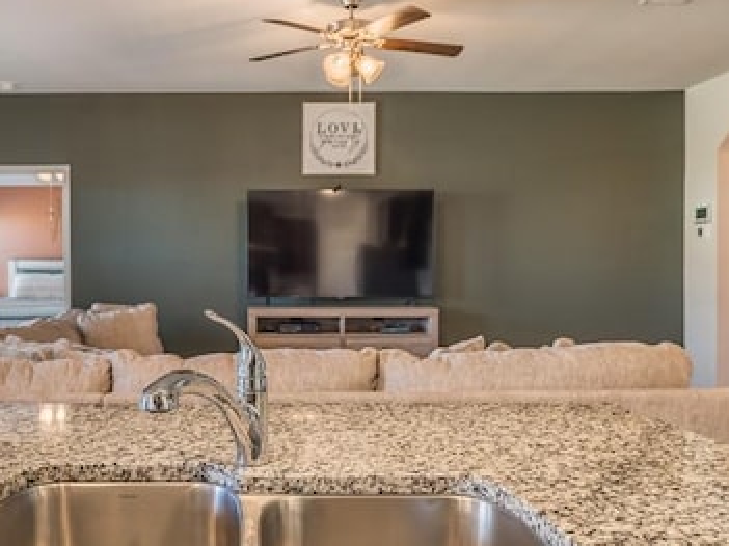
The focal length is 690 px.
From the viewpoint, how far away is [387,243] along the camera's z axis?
567 cm

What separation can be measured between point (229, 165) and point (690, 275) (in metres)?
3.83

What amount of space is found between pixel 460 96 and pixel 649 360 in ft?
12.1

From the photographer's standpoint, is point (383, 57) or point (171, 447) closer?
point (171, 447)

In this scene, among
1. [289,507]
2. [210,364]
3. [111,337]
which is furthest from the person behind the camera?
[111,337]

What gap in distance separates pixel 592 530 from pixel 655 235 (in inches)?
224

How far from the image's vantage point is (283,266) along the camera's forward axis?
554 centimetres

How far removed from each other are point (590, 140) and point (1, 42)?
15.0ft

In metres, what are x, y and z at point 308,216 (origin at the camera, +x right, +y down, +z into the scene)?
(-0.47, -0.45, 5.57)

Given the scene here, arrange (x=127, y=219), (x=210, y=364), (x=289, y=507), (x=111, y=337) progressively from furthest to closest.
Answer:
1. (x=127, y=219)
2. (x=111, y=337)
3. (x=210, y=364)
4. (x=289, y=507)

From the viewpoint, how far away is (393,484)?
1094 mm

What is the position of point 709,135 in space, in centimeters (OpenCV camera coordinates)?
(259, -106, 587)

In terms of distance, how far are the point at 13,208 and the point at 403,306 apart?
5.88 metres

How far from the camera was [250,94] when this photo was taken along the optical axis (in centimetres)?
561

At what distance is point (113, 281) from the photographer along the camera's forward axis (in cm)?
549

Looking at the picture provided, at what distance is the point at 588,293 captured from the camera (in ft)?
20.0

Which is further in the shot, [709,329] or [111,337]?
[709,329]

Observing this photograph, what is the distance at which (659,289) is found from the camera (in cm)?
617

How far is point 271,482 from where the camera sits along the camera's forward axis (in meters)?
1.07

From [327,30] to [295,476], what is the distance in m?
3.08

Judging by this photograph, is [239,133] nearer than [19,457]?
No

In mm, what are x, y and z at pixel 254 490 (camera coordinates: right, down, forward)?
(-173, 338, 1059)

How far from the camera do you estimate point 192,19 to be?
377 cm
